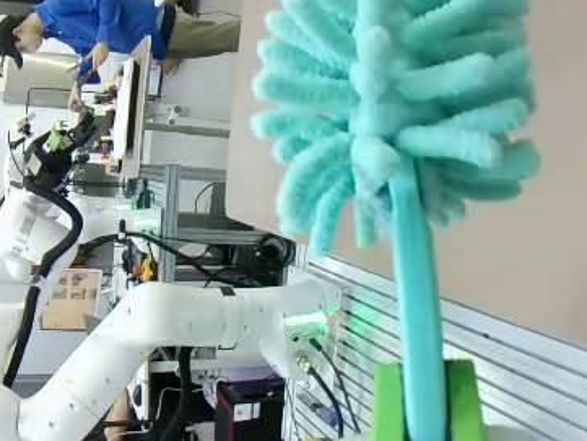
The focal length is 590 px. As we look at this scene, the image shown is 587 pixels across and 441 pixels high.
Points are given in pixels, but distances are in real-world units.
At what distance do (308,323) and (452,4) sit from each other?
95.4 centimetres

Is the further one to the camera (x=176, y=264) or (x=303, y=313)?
(x=176, y=264)

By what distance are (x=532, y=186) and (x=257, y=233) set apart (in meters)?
2.020

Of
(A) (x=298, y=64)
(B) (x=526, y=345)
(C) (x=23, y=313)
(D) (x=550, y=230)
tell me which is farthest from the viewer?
(C) (x=23, y=313)

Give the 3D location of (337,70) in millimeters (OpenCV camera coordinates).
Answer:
(10, -36, 139)

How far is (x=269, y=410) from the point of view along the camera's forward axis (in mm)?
2350

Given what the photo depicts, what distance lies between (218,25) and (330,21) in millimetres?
2682

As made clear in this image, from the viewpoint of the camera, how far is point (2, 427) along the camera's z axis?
33.81 inches

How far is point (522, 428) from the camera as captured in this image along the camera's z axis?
2.059 feet

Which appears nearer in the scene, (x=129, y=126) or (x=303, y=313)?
(x=303, y=313)

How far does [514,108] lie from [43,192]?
1.093 metres

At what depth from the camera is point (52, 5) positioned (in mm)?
2537

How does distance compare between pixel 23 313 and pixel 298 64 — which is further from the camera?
pixel 23 313

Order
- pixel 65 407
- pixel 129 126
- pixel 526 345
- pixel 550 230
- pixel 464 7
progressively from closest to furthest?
pixel 464 7 → pixel 550 230 → pixel 526 345 → pixel 65 407 → pixel 129 126

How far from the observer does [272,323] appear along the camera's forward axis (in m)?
1.048

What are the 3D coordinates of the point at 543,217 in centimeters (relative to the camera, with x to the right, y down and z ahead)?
(21.8, -0.4, 48.5)

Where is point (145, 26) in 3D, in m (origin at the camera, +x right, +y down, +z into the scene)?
(-0.673, -0.863, 2.509)

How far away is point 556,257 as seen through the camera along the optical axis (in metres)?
0.470

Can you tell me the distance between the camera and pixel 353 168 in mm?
136

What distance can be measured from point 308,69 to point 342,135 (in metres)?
0.020

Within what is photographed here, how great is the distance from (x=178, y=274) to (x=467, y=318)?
1903 mm

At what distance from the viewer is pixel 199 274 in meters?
2.547

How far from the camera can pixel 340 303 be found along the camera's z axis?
104.0 centimetres
